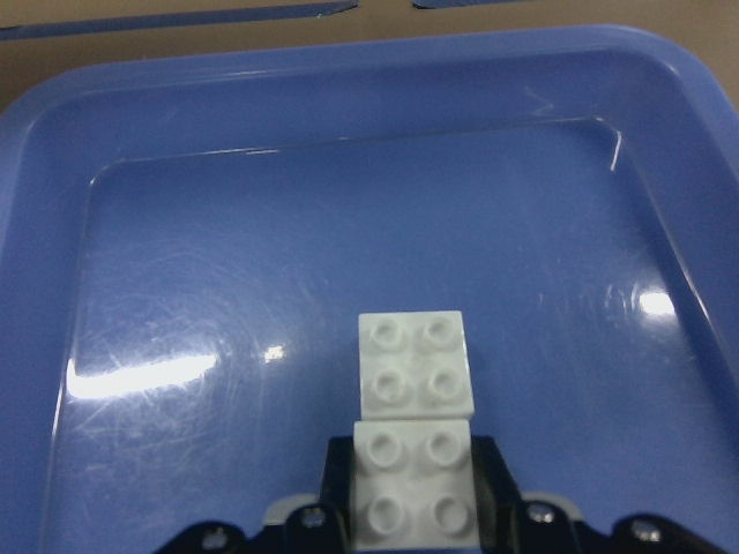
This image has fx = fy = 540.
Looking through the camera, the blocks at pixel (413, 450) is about 144 mm away.
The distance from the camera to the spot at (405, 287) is 192 mm.
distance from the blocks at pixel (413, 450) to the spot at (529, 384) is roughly 52 mm
